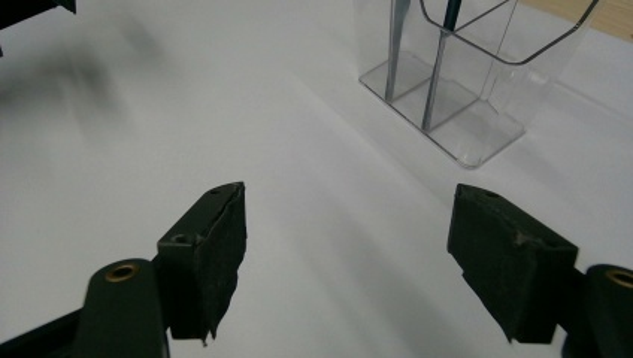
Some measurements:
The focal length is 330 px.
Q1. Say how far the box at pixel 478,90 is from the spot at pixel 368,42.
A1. Around 9.9 cm.

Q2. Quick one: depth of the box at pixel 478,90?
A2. That's 17.3 cm.

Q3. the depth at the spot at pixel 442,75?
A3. Roughly 18.9 cm from the viewpoint.

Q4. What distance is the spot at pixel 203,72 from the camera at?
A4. Looks like 32.8 cm.

